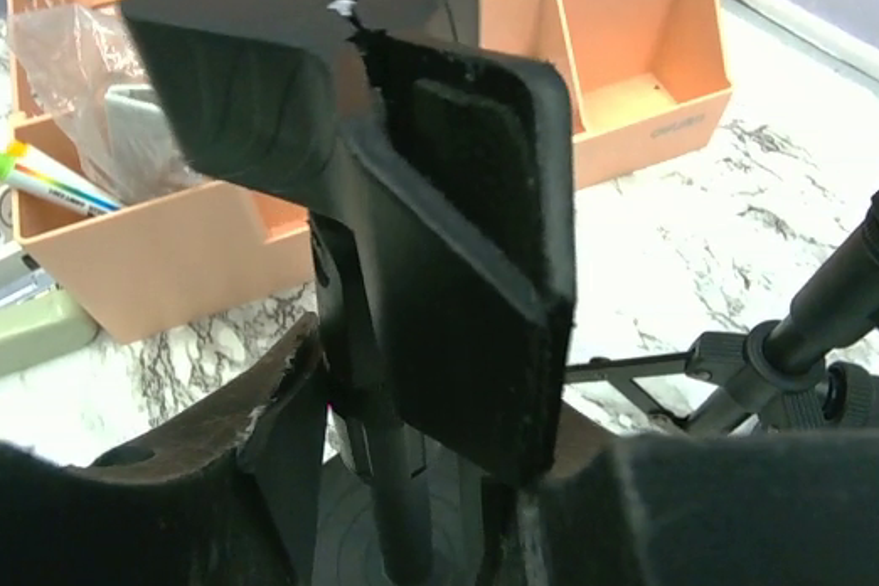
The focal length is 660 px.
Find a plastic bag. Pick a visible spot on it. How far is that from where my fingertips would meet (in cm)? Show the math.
Where the fingertips would meet: at (396, 329), depth ~ 14.9 cm
Plastic bag: at (74, 51), depth ~ 19.6 cm
Forward = object depth - fingertip depth = 19.6 - 14.9 = 4.7 cm
Right of the fingertips ~ -9.8 cm
Down from the fingertips ~ -7.7 cm
Distance = sqrt(forward**2 + right**2 + down**2) = sqrt(4.7**2 + (-9.8)**2 + (-7.7)**2) = 13.3 cm
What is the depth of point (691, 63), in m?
0.355
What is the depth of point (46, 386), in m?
0.300
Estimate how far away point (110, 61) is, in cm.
19.9
